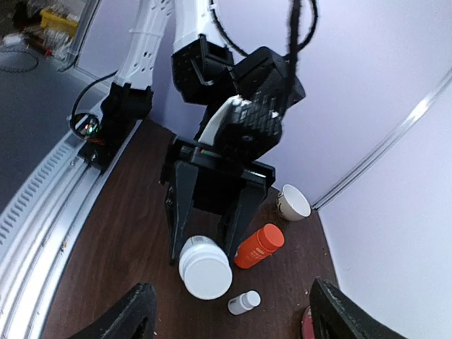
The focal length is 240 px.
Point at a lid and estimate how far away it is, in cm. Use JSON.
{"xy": [270, 236], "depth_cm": 42.9}
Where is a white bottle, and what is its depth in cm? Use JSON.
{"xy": [244, 303], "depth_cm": 36.3}
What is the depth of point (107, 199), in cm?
39.6
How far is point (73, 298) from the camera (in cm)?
24.9
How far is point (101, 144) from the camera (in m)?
0.455
